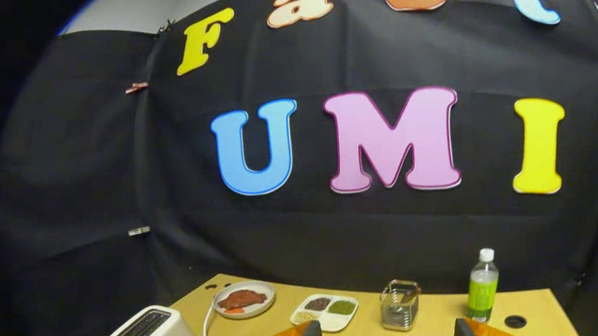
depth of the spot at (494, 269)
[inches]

about 15.9 inches

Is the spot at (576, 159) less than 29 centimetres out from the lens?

no

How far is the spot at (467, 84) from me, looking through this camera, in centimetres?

about 62.5 centimetres

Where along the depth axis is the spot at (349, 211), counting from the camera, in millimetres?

about 776 millimetres

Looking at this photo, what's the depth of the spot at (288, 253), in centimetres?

about 87.7 centimetres

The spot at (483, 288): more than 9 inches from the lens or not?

yes

